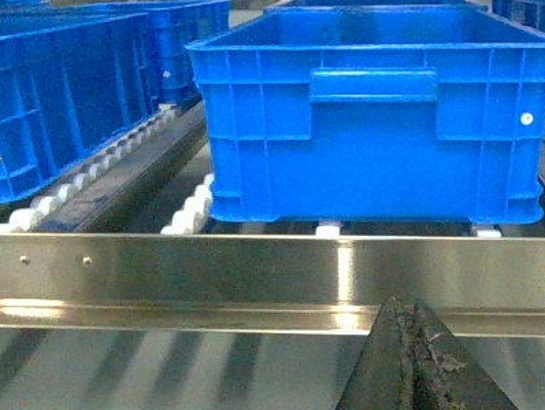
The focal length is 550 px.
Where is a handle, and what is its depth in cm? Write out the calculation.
Position in the image: (333, 85)
Edges: (311, 85), (437, 85)
Size in pixels = 437 - 311 = 126 px
Real size ≈ 10.3 cm
Depth = focal length × real size / size in pixels = 550 × 10.3 / 126 = 45.0 cm
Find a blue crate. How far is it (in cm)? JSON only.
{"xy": [343, 111], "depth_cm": 47.4}
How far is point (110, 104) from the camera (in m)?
0.770
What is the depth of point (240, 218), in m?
0.522
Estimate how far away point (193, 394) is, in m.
0.770
